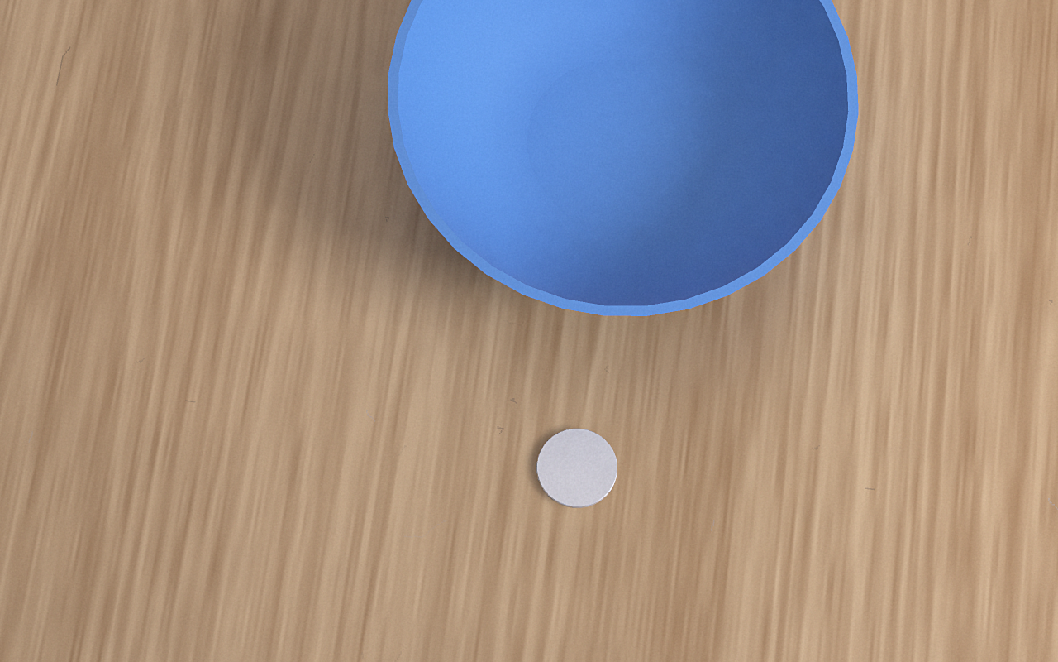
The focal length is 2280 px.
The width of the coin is 2.4 cm.
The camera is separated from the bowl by 70.2 cm.
